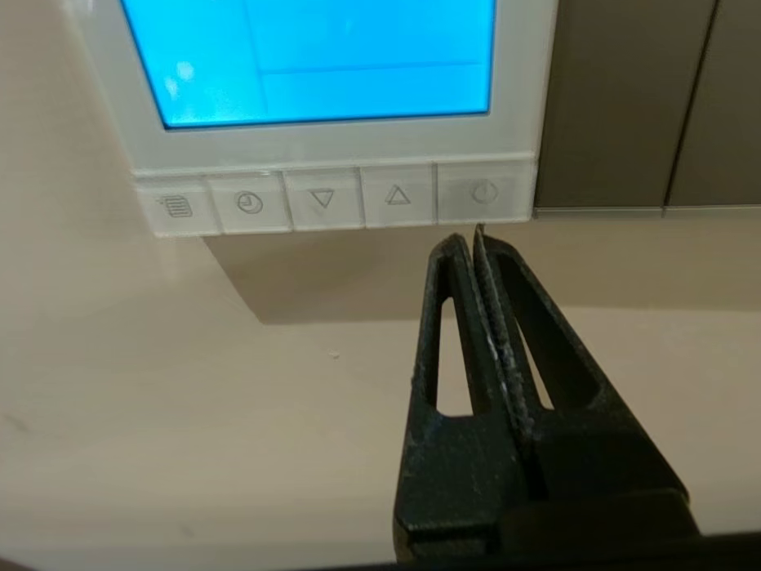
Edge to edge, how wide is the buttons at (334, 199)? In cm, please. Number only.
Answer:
1.6
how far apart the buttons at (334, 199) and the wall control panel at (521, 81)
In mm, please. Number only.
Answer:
44
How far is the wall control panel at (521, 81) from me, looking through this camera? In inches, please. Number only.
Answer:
3.8
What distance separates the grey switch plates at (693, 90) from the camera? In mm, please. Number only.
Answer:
98
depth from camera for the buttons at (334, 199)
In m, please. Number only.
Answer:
0.111
